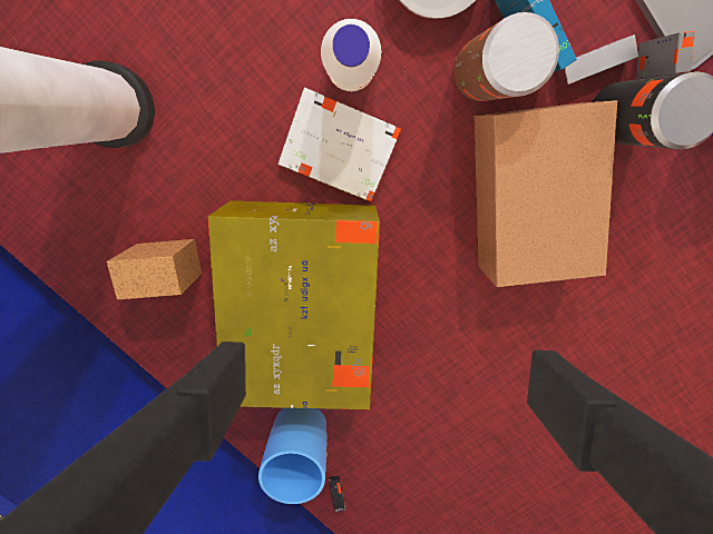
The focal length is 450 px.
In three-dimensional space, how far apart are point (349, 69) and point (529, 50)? ~15 cm
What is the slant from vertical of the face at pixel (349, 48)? ~90 deg
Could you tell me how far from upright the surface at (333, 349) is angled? ~90 deg
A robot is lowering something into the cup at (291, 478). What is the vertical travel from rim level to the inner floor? ~10 cm
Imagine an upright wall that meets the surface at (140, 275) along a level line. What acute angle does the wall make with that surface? ~90 deg
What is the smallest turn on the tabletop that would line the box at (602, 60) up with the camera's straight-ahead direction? ~71 deg
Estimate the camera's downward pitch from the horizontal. ~72 deg
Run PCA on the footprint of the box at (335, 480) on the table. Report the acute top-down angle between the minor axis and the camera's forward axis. ~82 deg
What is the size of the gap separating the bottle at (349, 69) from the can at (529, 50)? ~9 cm
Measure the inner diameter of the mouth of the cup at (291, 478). ~7 cm
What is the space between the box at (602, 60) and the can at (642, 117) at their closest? ~2 cm
